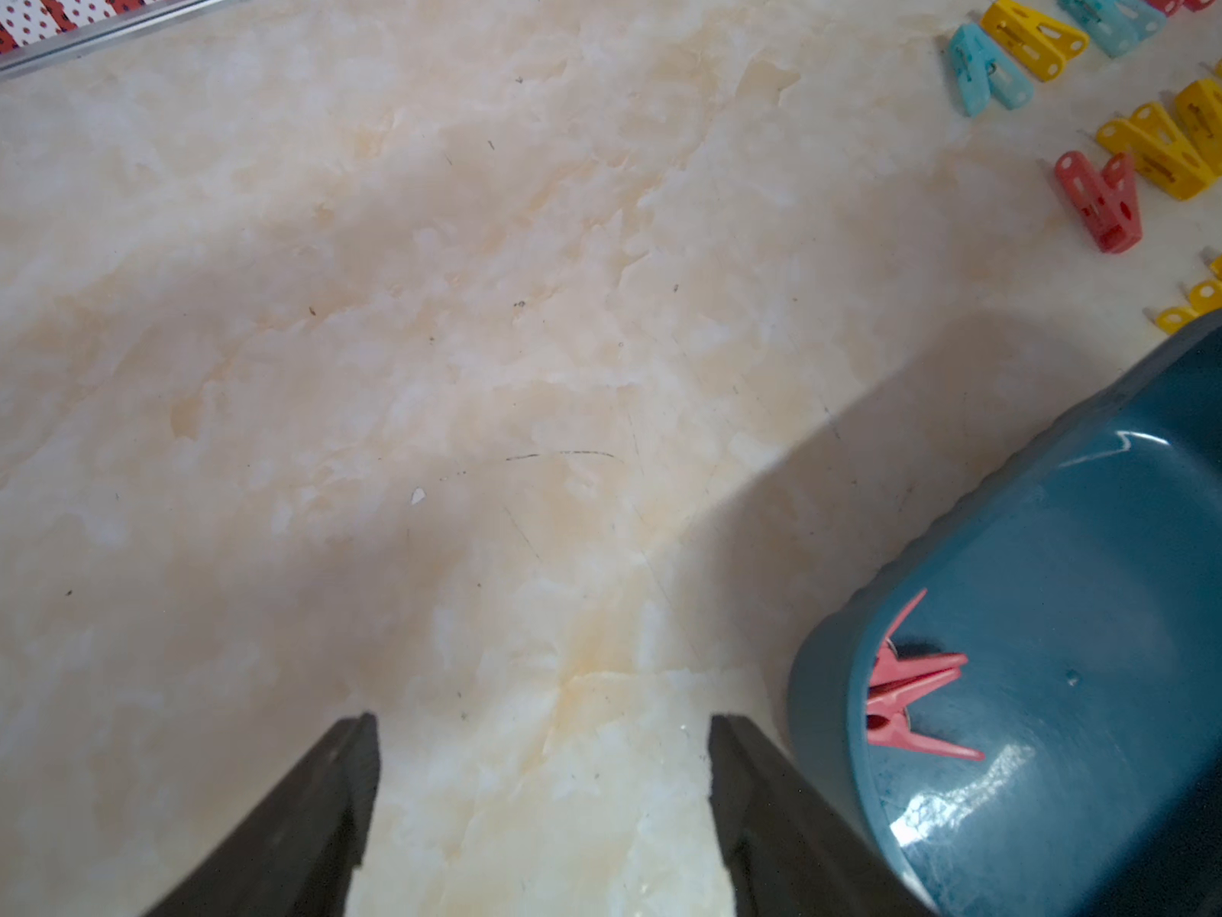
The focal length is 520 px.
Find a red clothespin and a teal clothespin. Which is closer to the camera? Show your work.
Red clothespin: pixel (1104, 196), depth ≈ 26.1 cm
Teal clothespin: pixel (986, 71), depth ≈ 28.8 cm
Compare the depths: 26.1 < 28.8
Closer: red clothespin
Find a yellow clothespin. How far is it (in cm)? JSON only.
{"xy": [1042, 43], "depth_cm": 29.3}
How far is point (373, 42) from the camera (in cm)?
29.8
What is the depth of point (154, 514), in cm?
21.2
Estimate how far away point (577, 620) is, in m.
0.203
